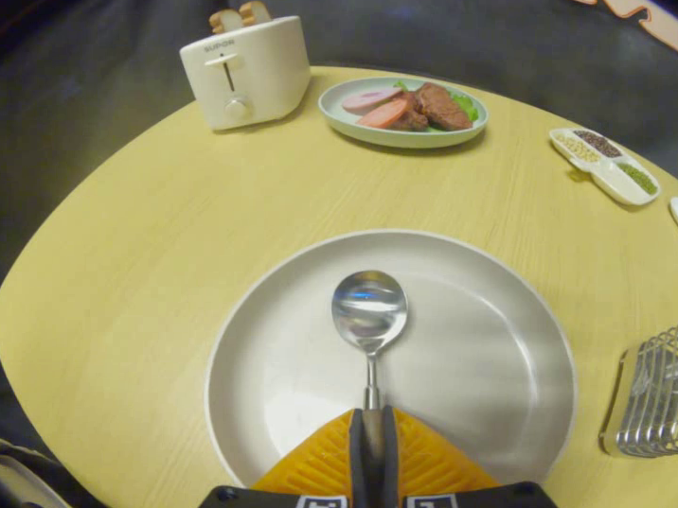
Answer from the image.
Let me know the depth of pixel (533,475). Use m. 0.099 m
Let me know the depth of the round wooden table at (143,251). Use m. 0.270 m
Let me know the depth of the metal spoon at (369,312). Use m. 0.183 m
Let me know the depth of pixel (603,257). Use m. 0.213 m
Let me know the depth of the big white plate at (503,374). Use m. 0.157 m
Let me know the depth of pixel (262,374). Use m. 0.175 m
